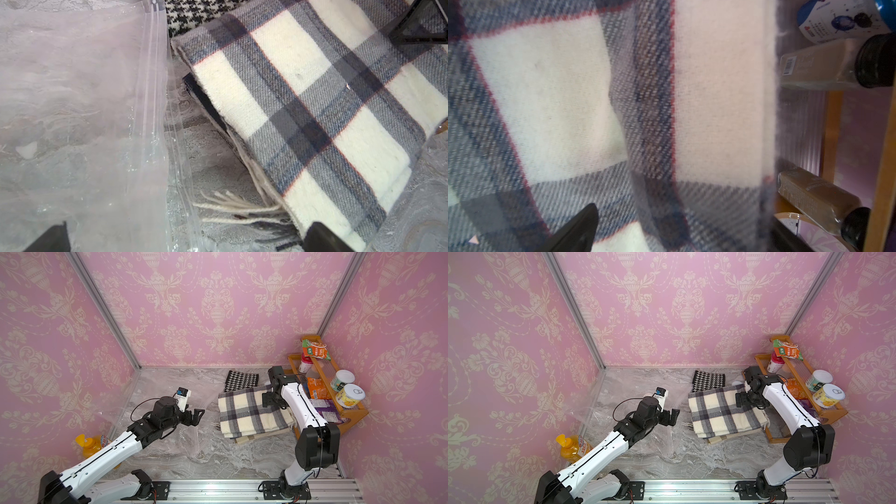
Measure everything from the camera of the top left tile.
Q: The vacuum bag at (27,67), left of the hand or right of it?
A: left
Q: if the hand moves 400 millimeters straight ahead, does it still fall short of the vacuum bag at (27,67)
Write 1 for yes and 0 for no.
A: 0
